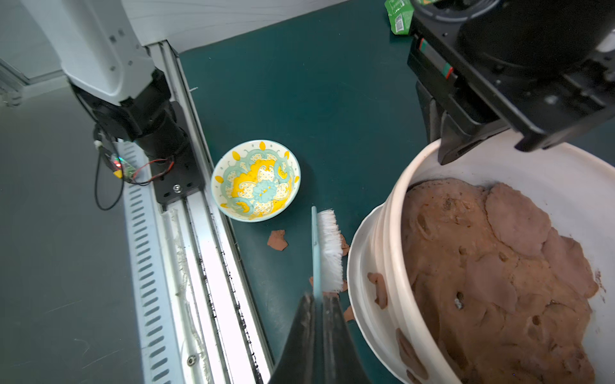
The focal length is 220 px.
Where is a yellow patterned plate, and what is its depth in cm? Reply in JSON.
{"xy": [257, 172], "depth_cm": 36.2}
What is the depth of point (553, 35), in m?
0.095
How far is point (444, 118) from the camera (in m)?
0.157
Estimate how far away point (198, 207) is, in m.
0.348
